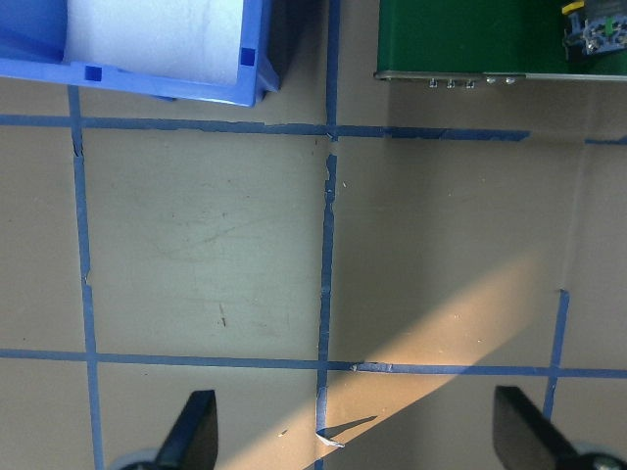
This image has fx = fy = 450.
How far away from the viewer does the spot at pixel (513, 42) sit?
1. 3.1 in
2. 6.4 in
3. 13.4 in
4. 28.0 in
3.
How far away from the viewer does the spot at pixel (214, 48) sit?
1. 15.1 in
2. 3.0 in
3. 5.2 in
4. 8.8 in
1.
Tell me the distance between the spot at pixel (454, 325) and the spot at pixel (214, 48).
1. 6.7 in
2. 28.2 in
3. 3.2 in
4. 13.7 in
4.
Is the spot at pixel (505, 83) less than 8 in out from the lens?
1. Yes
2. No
2.
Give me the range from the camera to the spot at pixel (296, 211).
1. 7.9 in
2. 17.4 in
2.
